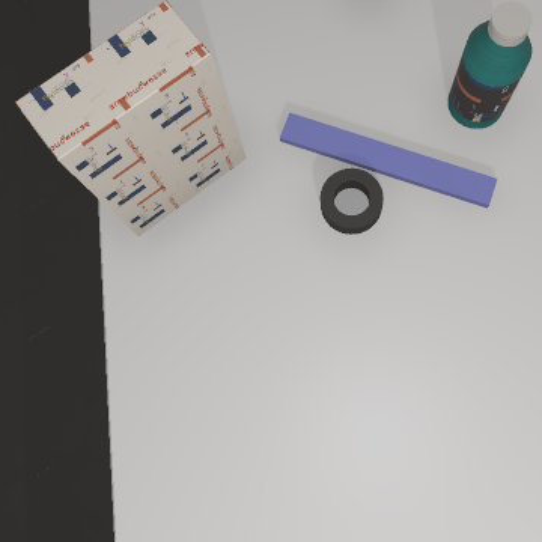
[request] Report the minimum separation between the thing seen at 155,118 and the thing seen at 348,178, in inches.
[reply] 3.1 inches
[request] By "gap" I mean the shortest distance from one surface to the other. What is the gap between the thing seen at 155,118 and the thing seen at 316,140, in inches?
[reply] 1.4 inches
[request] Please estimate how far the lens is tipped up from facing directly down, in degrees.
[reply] 14°
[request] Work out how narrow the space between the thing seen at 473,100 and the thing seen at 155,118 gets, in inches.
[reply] 7.6 inches
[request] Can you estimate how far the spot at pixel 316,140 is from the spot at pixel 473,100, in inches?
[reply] 5.6 inches
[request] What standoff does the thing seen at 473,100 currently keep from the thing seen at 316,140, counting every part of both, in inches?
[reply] 1.7 inches
